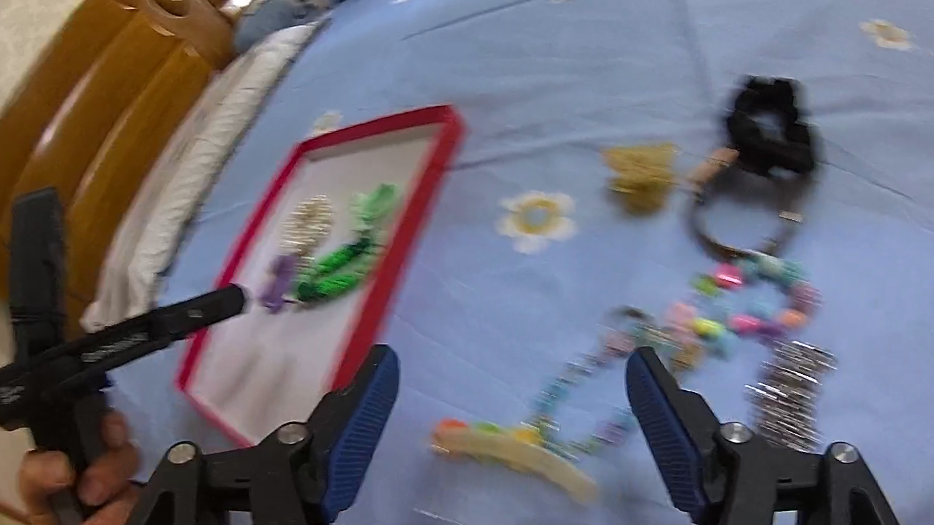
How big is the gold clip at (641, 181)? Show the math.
Real size ≈ 3.8 cm
Edges: (638, 146), (644, 216)
Size in pixels = √((644 - 638)² + (216 - 146)²) = 70 px
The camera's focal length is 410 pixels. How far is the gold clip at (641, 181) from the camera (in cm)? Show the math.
Depth = focal length · real size / size in pixels = 410 · 3.8 / 70 = 22.3 cm
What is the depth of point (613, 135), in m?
0.255
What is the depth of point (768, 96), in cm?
20.2
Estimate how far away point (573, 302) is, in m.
0.205
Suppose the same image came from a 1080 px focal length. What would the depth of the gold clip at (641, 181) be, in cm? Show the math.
Depth = focal length · real size / size in pixels = 1080 · 3.8 / 70 = 58.6 cm
